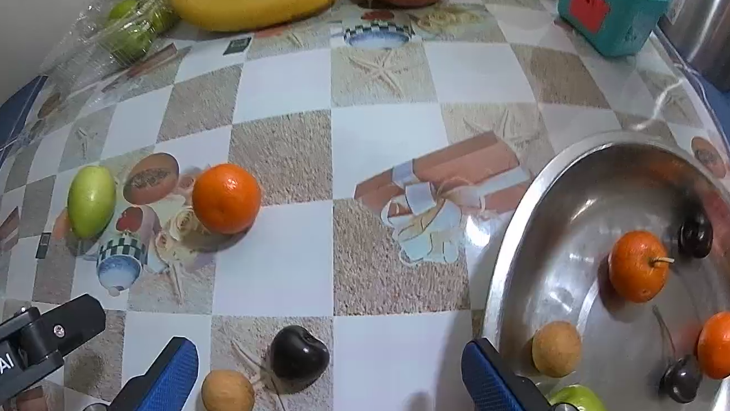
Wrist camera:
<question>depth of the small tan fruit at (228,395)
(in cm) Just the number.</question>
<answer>13.8</answer>
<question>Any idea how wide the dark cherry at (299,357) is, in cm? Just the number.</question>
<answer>2.6</answer>
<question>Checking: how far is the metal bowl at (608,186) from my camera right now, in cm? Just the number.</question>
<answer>14.1</answer>
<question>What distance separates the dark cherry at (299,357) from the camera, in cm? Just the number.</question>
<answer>14.2</answer>
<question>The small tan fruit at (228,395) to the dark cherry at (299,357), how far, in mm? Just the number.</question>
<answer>38</answer>
